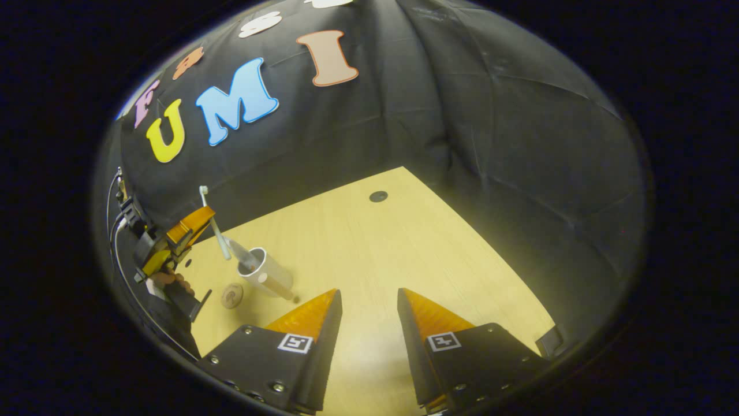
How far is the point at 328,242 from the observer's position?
0.434 m

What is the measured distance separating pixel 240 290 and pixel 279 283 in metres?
0.215

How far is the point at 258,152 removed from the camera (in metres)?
0.586

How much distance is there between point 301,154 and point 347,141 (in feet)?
0.606

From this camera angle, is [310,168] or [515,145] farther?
[310,168]

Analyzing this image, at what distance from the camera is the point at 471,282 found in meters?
0.256

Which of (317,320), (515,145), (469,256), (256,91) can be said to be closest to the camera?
(317,320)

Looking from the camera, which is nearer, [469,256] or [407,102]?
[469,256]

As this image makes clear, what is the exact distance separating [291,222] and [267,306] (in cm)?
32.3

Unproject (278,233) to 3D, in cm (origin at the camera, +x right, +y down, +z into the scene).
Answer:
(-28.7, 7.2, 52.5)

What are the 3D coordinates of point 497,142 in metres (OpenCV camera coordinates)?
(0.374, -0.235, 0.416)

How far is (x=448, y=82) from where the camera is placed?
447mm

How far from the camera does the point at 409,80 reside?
0.537 m

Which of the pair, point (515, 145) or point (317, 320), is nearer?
point (317, 320)

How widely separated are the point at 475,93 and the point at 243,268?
796 mm

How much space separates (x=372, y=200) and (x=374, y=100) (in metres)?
0.440

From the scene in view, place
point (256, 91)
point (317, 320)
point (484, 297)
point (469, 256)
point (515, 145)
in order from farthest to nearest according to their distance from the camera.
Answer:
point (256, 91), point (515, 145), point (469, 256), point (484, 297), point (317, 320)

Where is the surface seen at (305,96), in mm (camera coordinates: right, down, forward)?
(-232, -471, 508)

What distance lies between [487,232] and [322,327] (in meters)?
0.662

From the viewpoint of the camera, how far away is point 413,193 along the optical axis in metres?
0.517

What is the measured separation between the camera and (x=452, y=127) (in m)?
0.573

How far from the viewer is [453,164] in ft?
2.236

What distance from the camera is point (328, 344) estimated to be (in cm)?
8.1
